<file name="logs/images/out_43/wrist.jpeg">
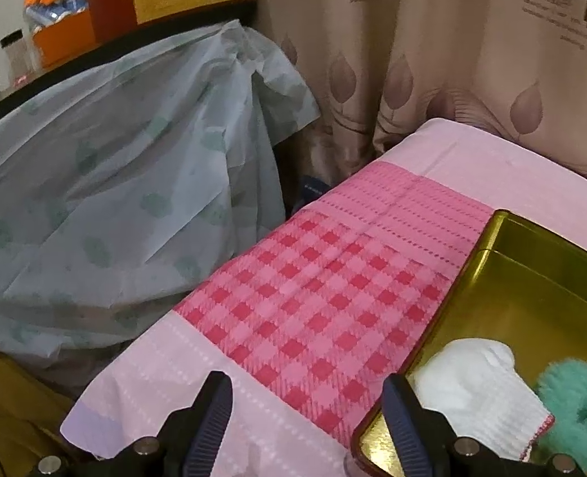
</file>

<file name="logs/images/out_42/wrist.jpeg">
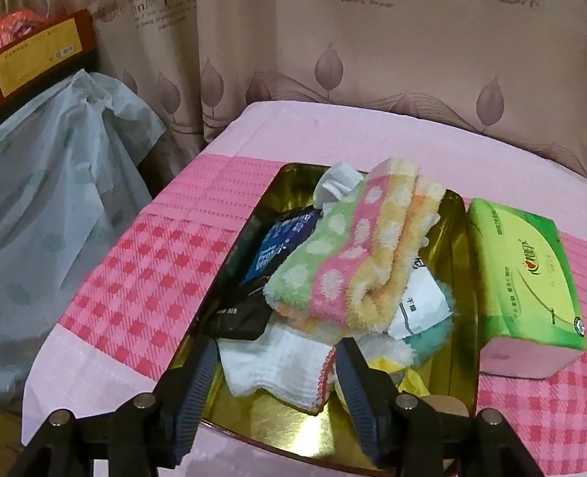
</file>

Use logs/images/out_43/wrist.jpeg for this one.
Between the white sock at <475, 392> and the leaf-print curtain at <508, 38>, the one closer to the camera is the white sock.
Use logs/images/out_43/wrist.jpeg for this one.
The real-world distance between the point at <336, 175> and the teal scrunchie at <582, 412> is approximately 0.684 meters.
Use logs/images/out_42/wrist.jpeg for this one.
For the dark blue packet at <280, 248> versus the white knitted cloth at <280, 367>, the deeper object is the dark blue packet.
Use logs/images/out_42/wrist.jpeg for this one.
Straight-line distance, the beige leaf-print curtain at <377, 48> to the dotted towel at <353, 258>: 0.420 meters.
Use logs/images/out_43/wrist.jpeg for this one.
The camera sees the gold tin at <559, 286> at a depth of 0.242 meters.
